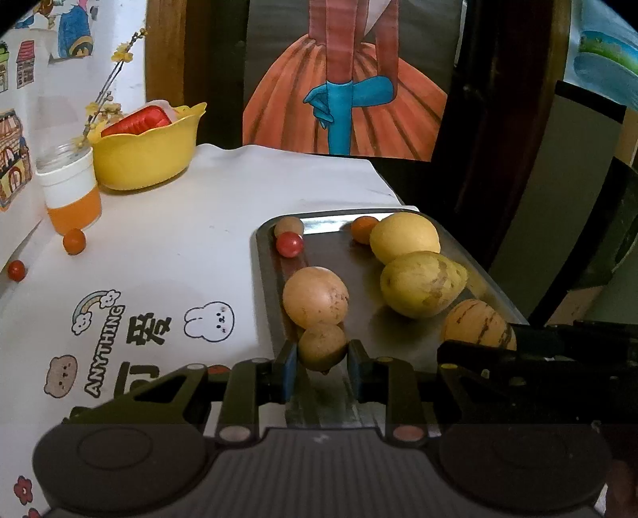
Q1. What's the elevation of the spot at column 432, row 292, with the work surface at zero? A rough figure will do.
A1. 45 mm

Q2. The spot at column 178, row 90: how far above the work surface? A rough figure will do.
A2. 129 mm

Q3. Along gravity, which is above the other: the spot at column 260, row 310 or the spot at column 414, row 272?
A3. The spot at column 414, row 272

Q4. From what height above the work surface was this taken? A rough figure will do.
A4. 172 mm

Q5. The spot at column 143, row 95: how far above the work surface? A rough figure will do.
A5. 130 mm

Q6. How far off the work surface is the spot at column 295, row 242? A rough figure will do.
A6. 17 mm

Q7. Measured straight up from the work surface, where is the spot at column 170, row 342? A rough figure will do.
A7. 0 mm

